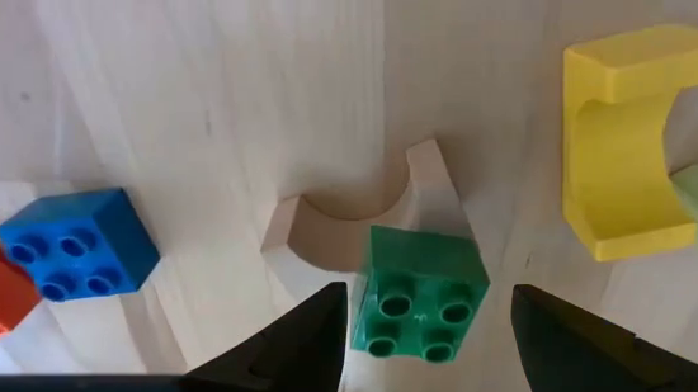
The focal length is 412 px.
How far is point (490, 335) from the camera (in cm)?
18.7
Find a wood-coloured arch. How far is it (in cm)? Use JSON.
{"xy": [351, 219], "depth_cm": 15.0}
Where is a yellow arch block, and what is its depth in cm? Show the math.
Pixel: (634, 132)
Endpoints: (650, 27), (650, 253)
Span in the image = 253 − 27 = 226 px
True span ≈ 6.4 cm
Distance = focal length × true span / span in the image = 412 × 6.4 / 226 = 11.7 cm
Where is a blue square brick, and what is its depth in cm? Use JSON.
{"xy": [81, 241], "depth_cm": 12.4}
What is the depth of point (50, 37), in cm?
11.3
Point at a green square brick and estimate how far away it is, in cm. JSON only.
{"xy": [420, 292], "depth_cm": 10.1}
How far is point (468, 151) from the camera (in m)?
0.136
